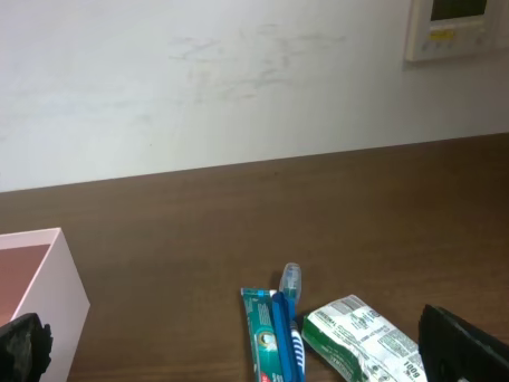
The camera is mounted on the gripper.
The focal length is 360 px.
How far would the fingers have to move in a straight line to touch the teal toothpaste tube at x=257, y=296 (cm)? around 24.3cm
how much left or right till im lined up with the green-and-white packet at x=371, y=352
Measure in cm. 10.3cm to the right
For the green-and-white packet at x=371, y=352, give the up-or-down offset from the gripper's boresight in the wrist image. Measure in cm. 12.4cm down
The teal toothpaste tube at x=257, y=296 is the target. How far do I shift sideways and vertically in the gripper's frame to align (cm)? 3.4cm to the right and 14.5cm down
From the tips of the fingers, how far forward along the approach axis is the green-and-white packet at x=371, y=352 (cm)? around 10.8cm
